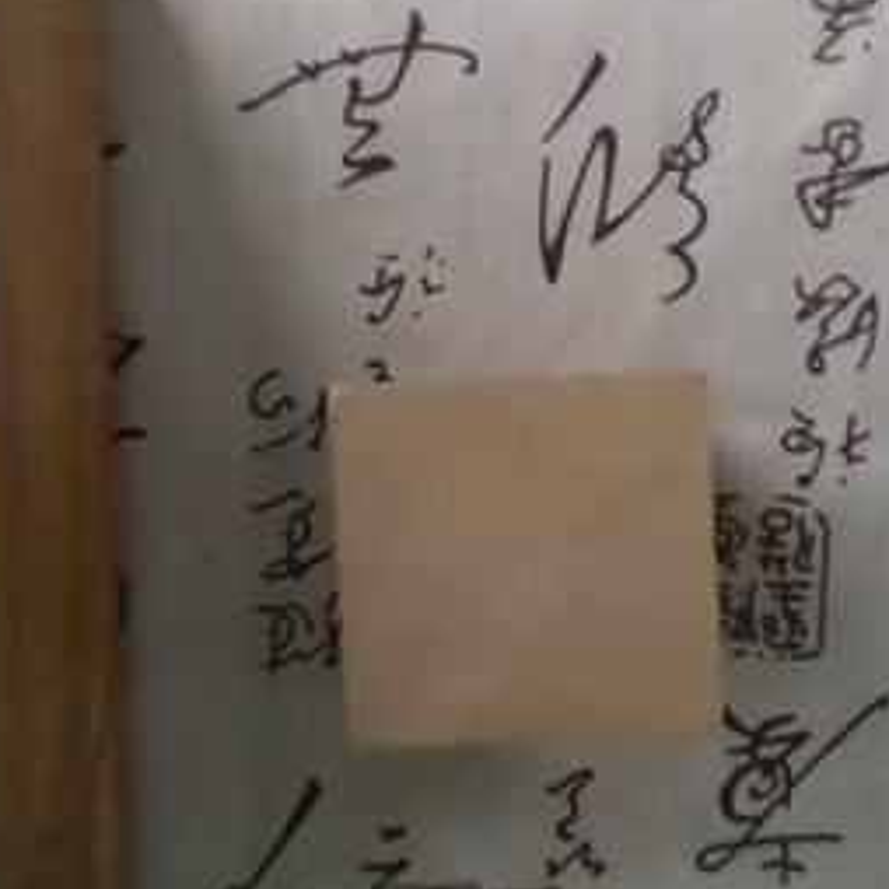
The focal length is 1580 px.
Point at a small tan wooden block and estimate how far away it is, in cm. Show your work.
Location: (530, 600)
Endpoints: (340, 569), (711, 552)
Size in pixels = √((711 - 340)² + (569 - 552)²) = 371 px
Physical size ≈ 6.2 cm
Depth = focal length × physical size / size in pixels = 1580 × 6.2 / 371 = 26.4 cm
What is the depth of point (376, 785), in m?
0.316
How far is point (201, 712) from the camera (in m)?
0.316
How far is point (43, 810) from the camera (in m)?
0.297
